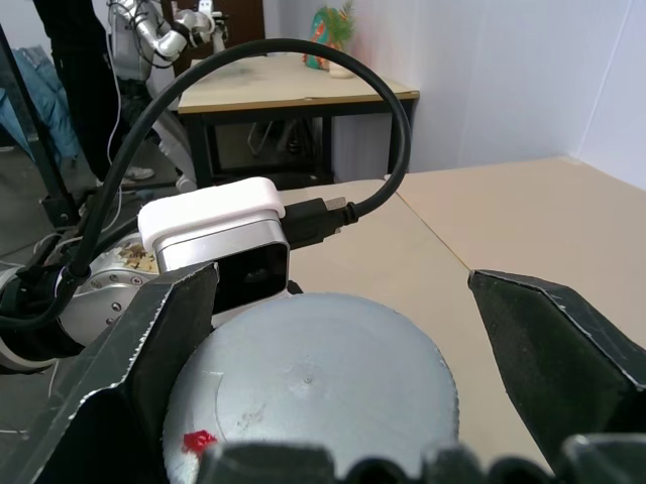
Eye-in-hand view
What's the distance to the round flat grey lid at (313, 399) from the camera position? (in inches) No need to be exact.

3 in

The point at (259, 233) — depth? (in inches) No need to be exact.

5 in

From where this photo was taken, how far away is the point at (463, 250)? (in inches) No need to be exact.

19 in

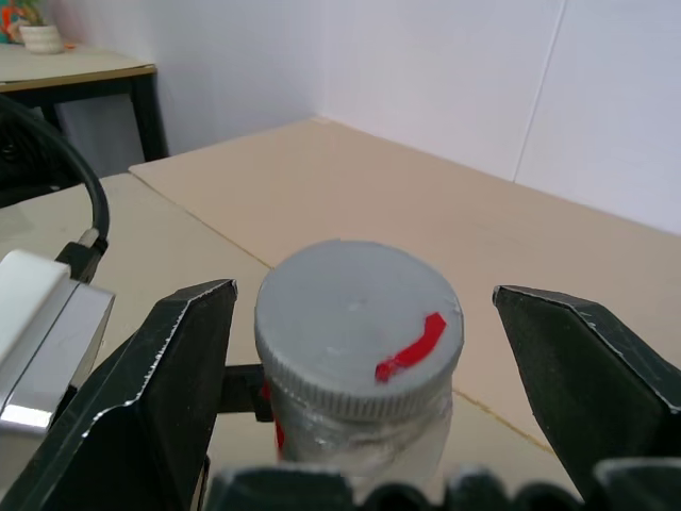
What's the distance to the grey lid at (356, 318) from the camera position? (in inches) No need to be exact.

3 in

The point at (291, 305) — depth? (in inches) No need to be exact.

3 in

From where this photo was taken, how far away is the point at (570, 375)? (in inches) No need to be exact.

3 in

